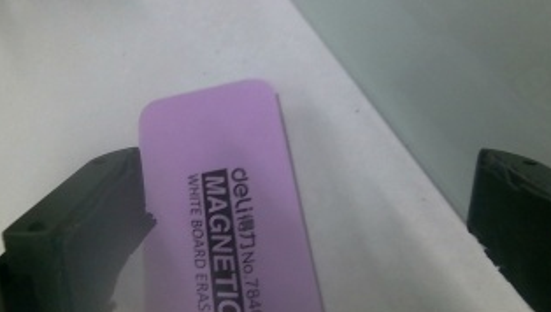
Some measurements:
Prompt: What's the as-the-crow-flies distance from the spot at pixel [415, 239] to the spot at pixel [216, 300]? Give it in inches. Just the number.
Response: 2.9

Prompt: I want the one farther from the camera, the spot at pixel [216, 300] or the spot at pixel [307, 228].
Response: spot at pixel [307, 228]

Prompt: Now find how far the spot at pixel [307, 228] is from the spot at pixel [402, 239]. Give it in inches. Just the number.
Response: 1.3

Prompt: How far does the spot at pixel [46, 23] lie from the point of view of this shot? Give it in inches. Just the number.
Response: 7.8

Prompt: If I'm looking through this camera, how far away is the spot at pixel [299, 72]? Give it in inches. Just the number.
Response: 6.7

